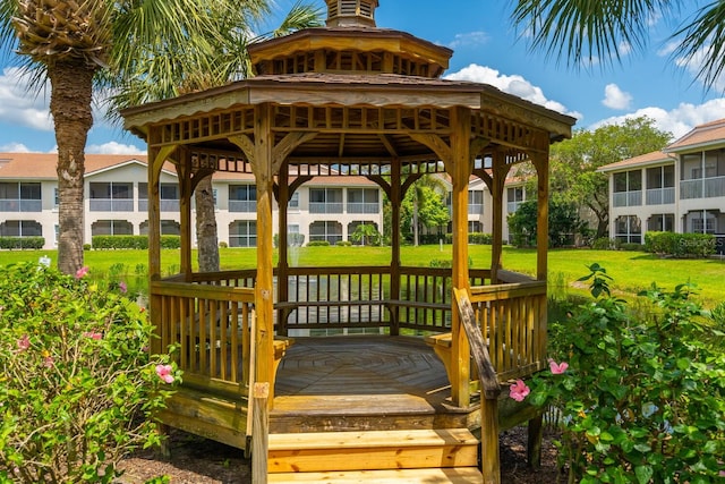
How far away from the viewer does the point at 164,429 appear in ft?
20.0

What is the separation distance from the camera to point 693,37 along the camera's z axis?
5.71m

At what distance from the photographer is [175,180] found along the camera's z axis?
1727 inches

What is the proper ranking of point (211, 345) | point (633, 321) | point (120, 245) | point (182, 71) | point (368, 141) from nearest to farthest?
1. point (633, 321)
2. point (211, 345)
3. point (368, 141)
4. point (182, 71)
5. point (120, 245)

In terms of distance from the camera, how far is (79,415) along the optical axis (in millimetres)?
4102

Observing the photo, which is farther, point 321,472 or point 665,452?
point 321,472

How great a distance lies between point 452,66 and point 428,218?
40.8m

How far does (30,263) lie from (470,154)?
4.56 m

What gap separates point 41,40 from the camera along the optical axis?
810cm

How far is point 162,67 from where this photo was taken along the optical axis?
426 inches

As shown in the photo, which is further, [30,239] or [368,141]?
[30,239]

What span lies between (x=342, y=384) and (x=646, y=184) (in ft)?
110

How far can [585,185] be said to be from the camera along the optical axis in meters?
38.2

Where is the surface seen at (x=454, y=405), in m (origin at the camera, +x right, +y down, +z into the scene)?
(0.85, 1.49, 5.18)

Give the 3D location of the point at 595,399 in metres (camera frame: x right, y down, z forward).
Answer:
(1.62, 1.10, 3.94)

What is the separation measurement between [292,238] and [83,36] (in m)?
36.6

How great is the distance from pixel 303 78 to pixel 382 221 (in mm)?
42093

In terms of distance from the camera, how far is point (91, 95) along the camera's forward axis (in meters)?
8.66

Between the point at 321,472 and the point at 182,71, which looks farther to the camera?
the point at 182,71

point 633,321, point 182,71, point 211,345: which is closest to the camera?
point 633,321

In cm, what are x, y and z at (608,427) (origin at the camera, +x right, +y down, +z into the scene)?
(162, 122, 371)

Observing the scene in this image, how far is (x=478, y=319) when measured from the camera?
18.1 ft

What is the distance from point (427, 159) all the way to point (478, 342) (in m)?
4.69
